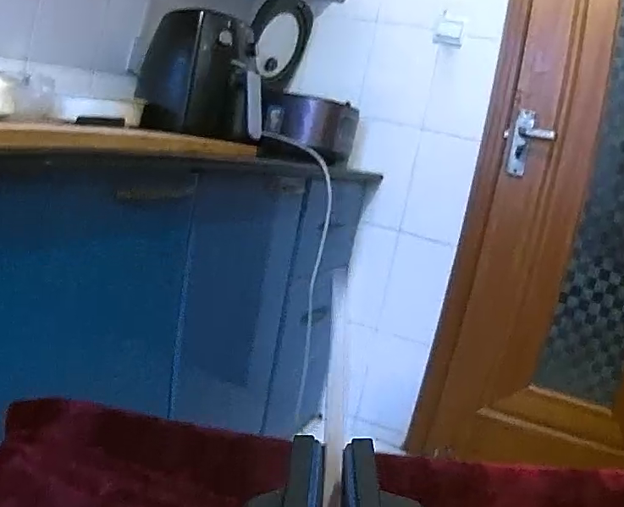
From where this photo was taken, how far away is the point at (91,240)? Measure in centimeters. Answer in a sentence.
The range from the camera to the point at (91,240) is 61.1 cm.
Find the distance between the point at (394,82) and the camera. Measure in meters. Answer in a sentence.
Seen from the camera, the point at (394,82) lies at a depth of 1.428 m.
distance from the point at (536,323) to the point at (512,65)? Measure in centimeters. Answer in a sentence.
The distance of the point at (536,323) from the point at (512,65) is about 70.2 cm.
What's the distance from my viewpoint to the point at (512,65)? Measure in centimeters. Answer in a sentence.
The camera is separated from the point at (512,65) by 126.9 cm.
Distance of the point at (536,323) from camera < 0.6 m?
no
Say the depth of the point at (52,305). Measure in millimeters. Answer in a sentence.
From where the picture was taken, the point at (52,305) is about 573 mm away.
